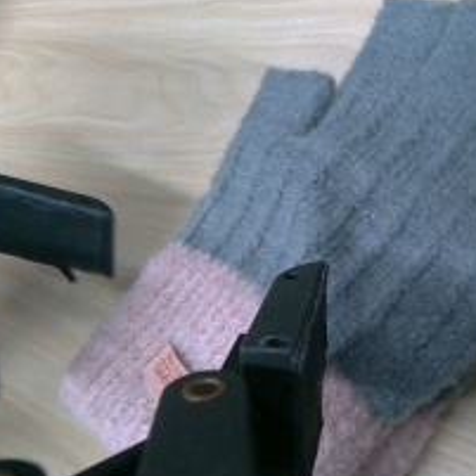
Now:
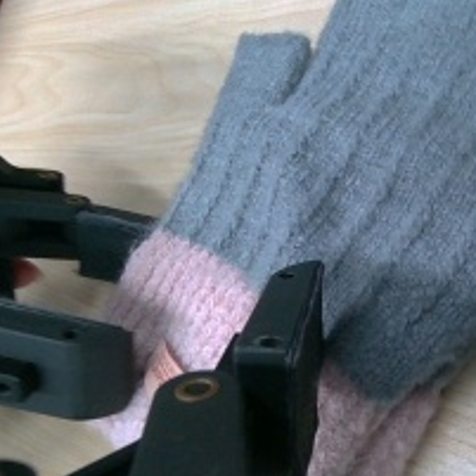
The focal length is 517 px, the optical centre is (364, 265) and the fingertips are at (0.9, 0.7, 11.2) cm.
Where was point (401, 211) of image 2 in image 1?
[411, 245]
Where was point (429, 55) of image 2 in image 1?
[448, 108]
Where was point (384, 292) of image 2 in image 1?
[393, 316]
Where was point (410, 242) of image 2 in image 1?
[419, 273]
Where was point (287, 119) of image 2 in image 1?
[310, 149]
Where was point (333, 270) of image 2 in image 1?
[344, 289]
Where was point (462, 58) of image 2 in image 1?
out of view
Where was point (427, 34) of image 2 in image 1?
[446, 89]
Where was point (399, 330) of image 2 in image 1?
[407, 353]
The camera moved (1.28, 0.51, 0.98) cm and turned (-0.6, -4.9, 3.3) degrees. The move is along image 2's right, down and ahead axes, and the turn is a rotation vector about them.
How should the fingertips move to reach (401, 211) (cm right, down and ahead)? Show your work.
Match in image 1: (411, 245)
Lens distortion: small
Corrected for the turn = (411, 245) rotated by (0.6, 4.9, -3.3) degrees = (455, 235)
Disparity in x = 455 - 401 = 54 px
Pixels from centre = 455 - 364 = 91 px
Depth = (focal length * move right - pixels from centre * move ahead) / disparity = (517 * 1.28 - 91 * 0.98) / 54 = (661.76 - 89.18) / 54 = 572.58 / 54 = 10.6 cm
Right of the camera = (x - centre x) * depth / focal length = (401 - 364) * 10.6 / 517 = 0.8 cm
Down from the camera = (y - centre y) * depth / focal length = (211 - 265) * 10.6 / 517 = -1.1 cm
Offset = (right, down, depth) - fingertips = (0.8, -1.1, 10.6) - (0.9, 0.7, 11.2) = (-0.1, -1.8, -0.6) cm
Is that point where the fingertips would close? no
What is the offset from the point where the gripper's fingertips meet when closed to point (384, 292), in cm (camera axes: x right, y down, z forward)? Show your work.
Match in image 1: (393, 316)
Lens distortion: small
Corrected for the turn = (393, 316) rotated by (0.6, 4.9, -3.3) degrees = (440, 308)
Disparity in x = 440 - 384 = 56 px
Pixels from centre = 440 - 364 = 76 px
Depth = (focal length * move right - pixels from centre * move ahead) / disparity = (517 * 1.28 - 76 * 0.98) / 56 = (661.76 - 74.48) / 56 = 587.28 / 56 = 10.5 cm
Right of the camera = (x - centre x) * depth / focal length = (384 - 364) * 10.5 / 517 = 0.4 cm
Down from the camera = (y - centre y) * depth / focal length = (292 - 265) * 10.5 / 517 = 0.5 cm
Offset = (right, down, depth) - fingertips = (0.4, 0.5, 10.5) - (0.9, 0.7, 11.2) = (-0.5, -0.2, -0.7) cm
Is that point where the fingertips would close? yes
